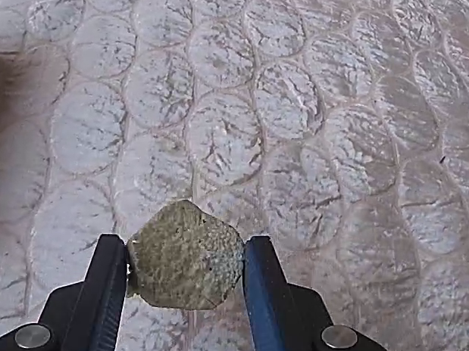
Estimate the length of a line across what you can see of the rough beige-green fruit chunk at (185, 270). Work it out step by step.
Real size ≈ 2.9 cm
Edge pixels: (185, 199), (185, 310)
Apparent size = 310 - 199 = 111 px
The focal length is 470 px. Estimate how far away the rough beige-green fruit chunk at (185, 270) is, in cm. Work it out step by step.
Distance from the camera = focal length * real size / apparent size = 470 * 2.9 / 111 = 12.3 cm
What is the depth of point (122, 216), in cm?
16.5
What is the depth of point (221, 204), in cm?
16.9
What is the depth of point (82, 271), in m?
0.152
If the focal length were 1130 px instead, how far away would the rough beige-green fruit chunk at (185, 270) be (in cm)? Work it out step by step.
Distance from the camera = focal length * real size / apparent size = 1130 * 2.9 / 111 = 29.5 cm
